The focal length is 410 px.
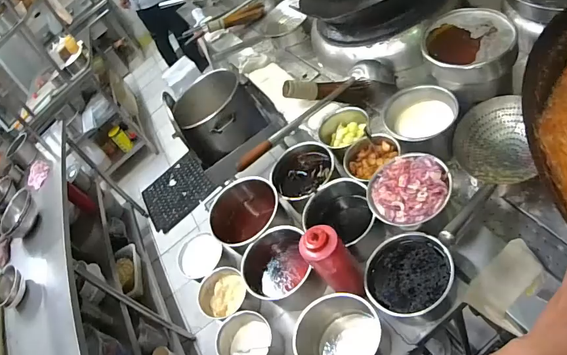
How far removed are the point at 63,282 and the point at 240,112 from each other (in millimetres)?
1212

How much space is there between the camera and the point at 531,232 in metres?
0.704

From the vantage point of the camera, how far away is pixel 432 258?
682 mm

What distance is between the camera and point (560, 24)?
59.7 cm

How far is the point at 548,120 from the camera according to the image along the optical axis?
1.738 feet

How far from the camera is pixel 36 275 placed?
131.4cm

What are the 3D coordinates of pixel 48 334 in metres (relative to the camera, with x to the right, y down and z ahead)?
(-0.781, 0.526, 1.094)

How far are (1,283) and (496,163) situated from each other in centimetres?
172.4

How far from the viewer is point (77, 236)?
1.810m

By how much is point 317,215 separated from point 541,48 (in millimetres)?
572

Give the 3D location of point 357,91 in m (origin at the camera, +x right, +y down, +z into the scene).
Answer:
(0.221, -0.255, 1.179)

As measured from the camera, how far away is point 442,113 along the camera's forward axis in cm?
87.9

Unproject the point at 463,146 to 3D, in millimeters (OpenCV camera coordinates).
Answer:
(405, -67, 850)

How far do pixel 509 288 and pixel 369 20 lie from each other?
886mm

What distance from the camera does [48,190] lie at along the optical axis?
5.548 feet

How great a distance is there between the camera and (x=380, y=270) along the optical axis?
28.42 inches
